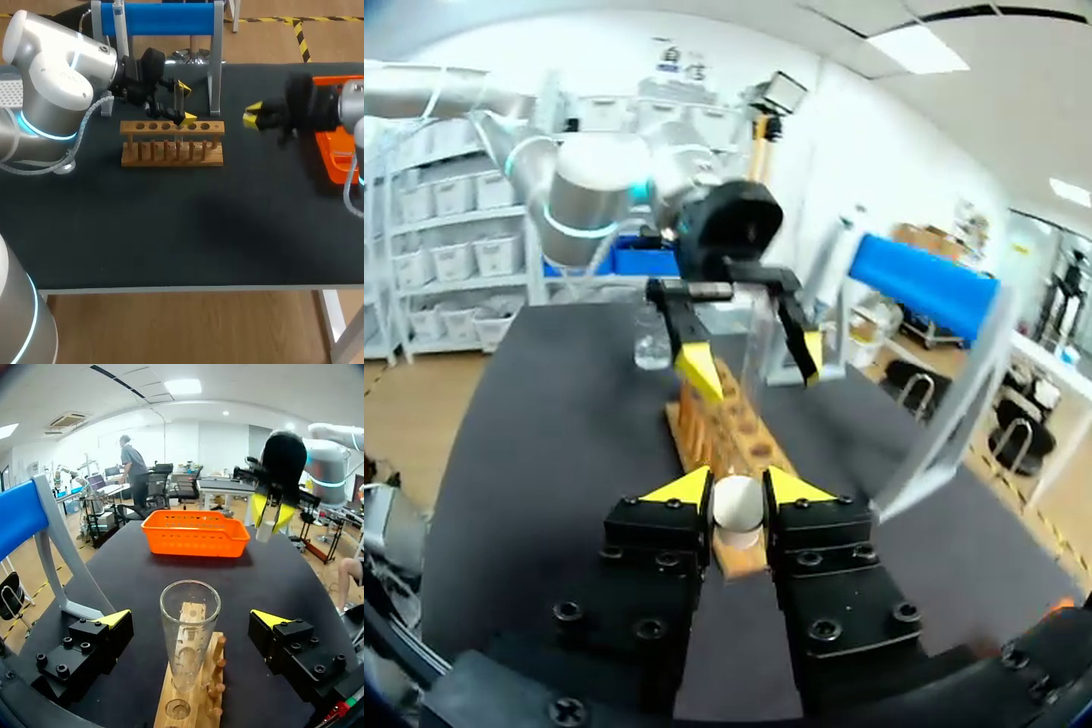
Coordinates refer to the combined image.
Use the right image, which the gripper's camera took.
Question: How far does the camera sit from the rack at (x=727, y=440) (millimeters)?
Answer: The rack at (x=727, y=440) sits about 288 millimeters away.

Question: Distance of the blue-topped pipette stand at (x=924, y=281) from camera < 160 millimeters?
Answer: No.

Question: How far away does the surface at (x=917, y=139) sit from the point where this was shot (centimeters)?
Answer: Around 241.9 centimeters.

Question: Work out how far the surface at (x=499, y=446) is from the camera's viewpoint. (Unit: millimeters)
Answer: 310 millimeters from the camera.

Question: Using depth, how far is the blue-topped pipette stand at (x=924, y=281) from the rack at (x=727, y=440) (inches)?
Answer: Approximately 10.6 inches.

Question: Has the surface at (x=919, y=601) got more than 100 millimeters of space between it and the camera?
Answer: Yes.

